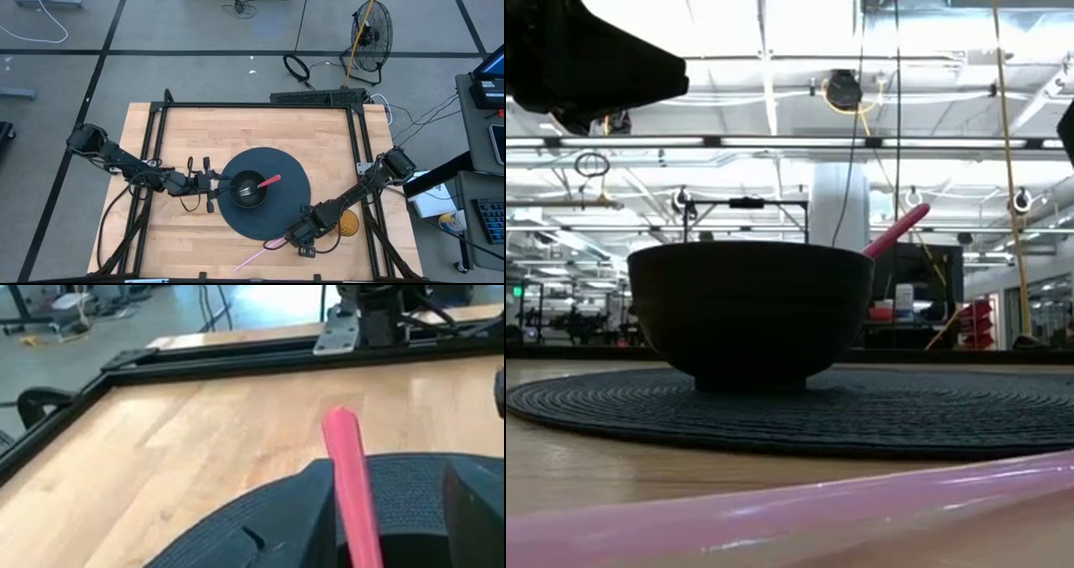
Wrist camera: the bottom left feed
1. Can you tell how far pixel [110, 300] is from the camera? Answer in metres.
4.824 m
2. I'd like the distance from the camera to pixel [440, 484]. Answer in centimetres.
39.5 cm
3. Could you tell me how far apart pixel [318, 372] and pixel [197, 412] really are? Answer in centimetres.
15.2 cm
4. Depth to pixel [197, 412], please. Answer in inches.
24.7 in
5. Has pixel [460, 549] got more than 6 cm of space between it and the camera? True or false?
true
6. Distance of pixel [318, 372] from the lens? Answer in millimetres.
646 mm
